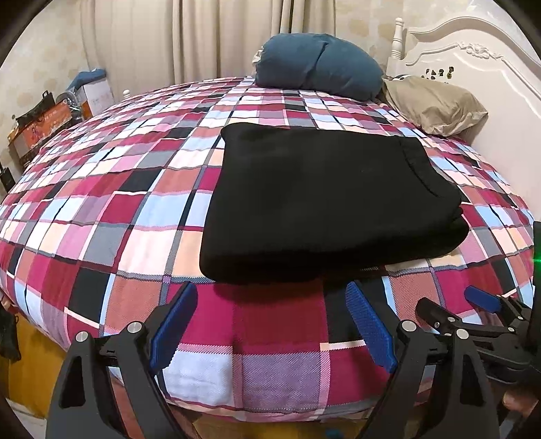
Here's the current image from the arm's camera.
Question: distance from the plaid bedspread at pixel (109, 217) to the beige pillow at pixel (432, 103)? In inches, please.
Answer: About 36.0 inches.

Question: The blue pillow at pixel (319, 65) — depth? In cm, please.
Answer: About 63.2 centimetres.

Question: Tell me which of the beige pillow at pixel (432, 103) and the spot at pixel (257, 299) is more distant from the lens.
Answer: The beige pillow at pixel (432, 103).

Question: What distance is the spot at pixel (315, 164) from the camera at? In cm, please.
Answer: About 21.3 centimetres.

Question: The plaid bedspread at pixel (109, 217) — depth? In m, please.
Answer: About 0.219 metres.

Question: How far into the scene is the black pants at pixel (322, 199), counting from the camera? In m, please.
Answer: About 0.176 metres.

